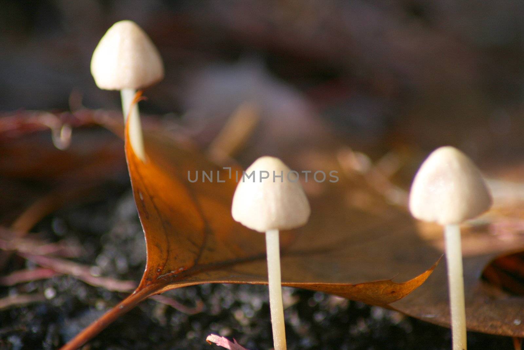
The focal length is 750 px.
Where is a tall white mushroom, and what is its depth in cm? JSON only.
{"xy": [127, 70], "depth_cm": 11.2}
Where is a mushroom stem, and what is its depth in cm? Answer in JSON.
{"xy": [133, 121], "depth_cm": 11.8}
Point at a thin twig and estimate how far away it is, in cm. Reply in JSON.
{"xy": [80, 273], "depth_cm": 12.4}
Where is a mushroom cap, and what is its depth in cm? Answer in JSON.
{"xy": [448, 189], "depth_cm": 9.5}
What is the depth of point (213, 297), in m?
0.121
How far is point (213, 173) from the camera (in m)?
0.130
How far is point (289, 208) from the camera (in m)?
0.096
